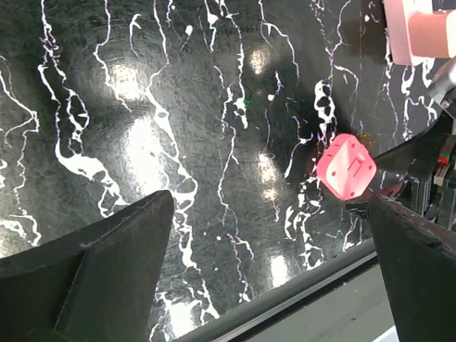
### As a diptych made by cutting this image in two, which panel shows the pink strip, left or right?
right

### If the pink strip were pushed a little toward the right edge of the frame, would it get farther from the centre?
yes

